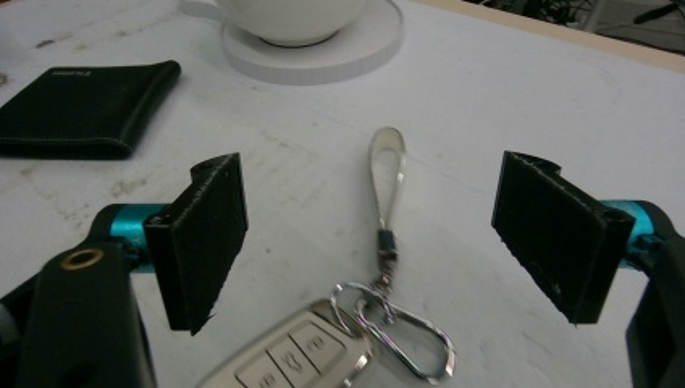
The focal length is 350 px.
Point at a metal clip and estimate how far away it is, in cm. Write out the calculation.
Position in the image: (396, 312)
Opposite edges: (335, 290), (453, 369)
Apparent size = √((453 − 335)² + (369 − 290)²) = 142 px
Actual size ≈ 5.9 cm
Depth = focal length × actual size / apparent size = 350 × 5.9 / 142 = 14.5 cm
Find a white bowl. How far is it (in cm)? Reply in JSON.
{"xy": [293, 23], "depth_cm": 25.5}
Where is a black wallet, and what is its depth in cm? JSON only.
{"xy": [76, 117], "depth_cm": 23.7}
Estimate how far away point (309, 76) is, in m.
0.271
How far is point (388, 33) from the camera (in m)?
0.301
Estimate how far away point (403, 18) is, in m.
0.318
